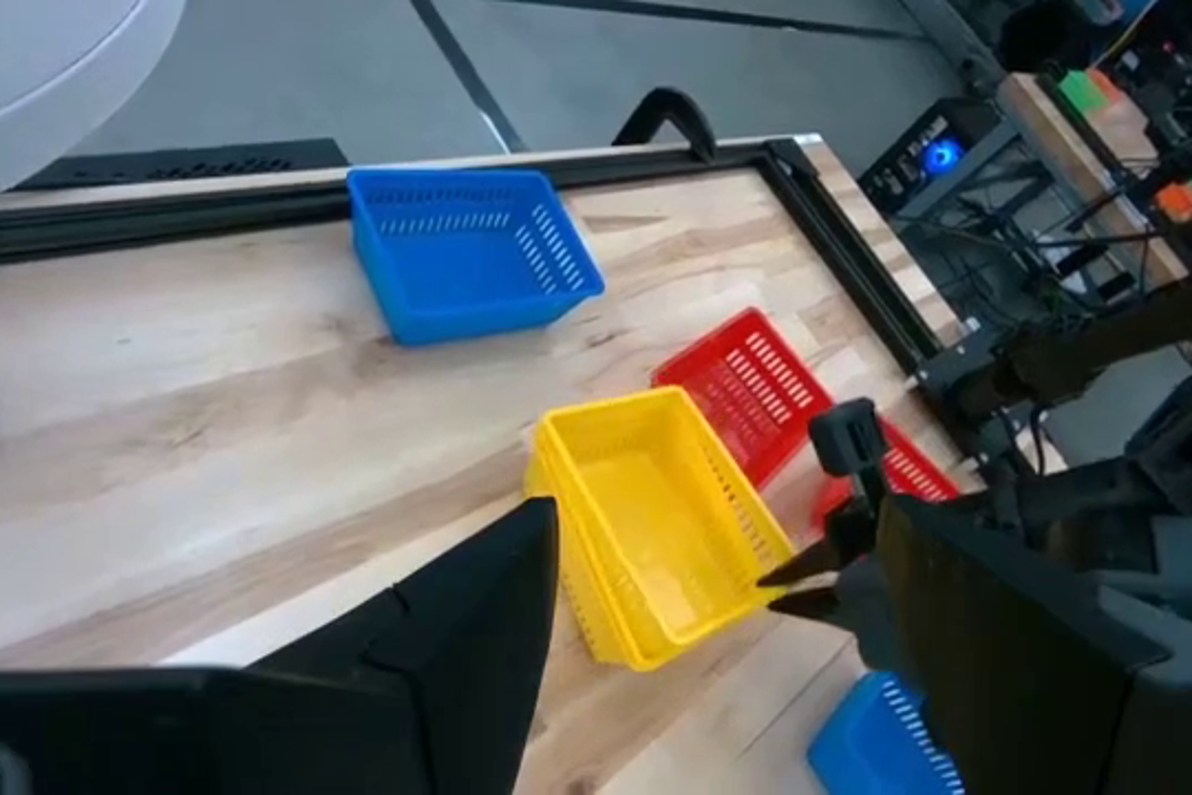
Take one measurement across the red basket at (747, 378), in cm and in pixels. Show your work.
True size ≈ 11.8 cm
Edge pixels: (699, 341), (802, 441)
Size in the image = √((802 − 699)² + (441 − 341)²) = 144 px
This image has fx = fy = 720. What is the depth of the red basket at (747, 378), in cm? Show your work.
Depth = focal length × true size / size in the image = 720 × 11.8 / 144 = 59.0 cm
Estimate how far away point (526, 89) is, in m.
2.177
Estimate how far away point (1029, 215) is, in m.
3.114
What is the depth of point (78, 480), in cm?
34.1
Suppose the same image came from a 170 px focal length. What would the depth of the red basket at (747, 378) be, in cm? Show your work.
Depth = focal length × true size / size in the image = 170 × 11.8 / 144 = 13.9 cm
